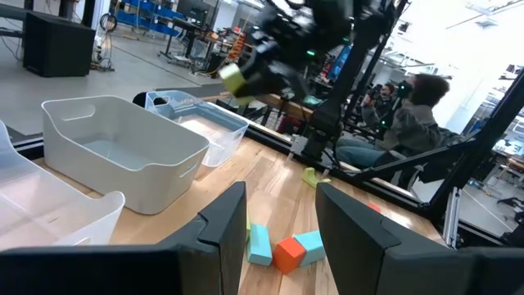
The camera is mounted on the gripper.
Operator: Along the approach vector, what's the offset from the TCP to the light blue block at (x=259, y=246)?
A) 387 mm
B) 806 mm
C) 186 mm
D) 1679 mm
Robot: C
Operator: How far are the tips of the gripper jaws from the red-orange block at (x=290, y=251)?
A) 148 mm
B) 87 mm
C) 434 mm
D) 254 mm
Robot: D
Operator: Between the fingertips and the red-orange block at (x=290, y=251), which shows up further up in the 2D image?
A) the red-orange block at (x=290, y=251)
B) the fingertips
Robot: B
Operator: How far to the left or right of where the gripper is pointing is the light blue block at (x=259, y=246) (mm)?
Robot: 17 mm to the left
